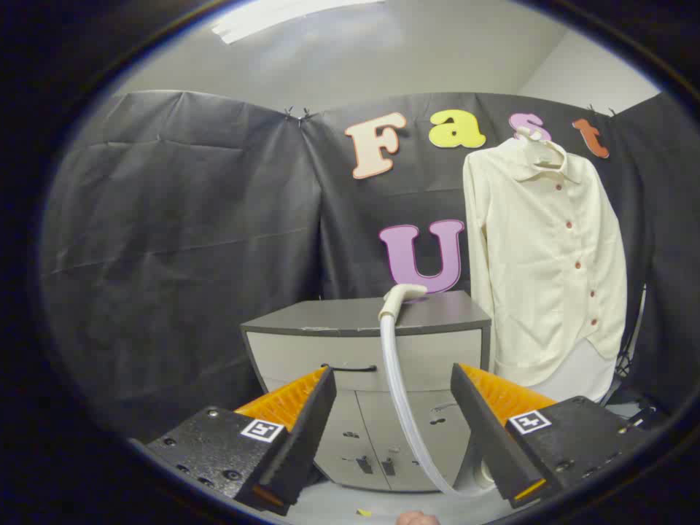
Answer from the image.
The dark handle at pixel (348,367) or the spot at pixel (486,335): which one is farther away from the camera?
dark handle at pixel (348,367)
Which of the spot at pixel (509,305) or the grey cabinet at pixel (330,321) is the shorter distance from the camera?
spot at pixel (509,305)
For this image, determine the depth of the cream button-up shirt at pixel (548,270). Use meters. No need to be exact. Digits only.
0.36
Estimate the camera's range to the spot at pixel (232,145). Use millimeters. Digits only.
709
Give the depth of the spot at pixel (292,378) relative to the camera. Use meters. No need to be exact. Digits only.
0.50
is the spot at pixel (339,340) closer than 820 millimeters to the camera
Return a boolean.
True
